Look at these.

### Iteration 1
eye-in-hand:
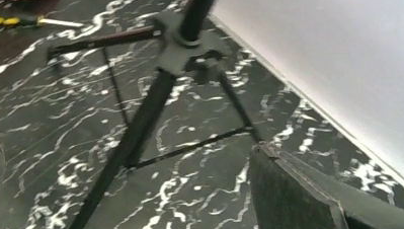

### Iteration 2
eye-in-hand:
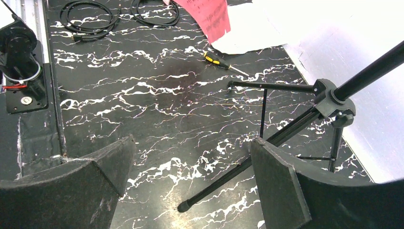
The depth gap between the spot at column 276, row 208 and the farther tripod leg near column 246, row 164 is 0.240 metres.
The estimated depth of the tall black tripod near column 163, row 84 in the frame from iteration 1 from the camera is 0.367 metres.
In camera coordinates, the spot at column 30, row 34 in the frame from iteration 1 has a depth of 0.638 metres.
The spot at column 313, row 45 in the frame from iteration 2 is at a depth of 0.666 metres.
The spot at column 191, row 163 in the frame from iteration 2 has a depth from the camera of 0.464 metres.
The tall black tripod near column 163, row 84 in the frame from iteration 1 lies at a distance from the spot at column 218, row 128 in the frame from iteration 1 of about 0.301 metres.
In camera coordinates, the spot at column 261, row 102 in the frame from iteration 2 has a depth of 0.595 metres.
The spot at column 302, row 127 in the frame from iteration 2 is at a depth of 0.298 metres.
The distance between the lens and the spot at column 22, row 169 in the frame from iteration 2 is 0.380 metres.
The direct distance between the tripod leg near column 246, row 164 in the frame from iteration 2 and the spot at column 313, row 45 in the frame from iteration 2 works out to 0.534 metres.
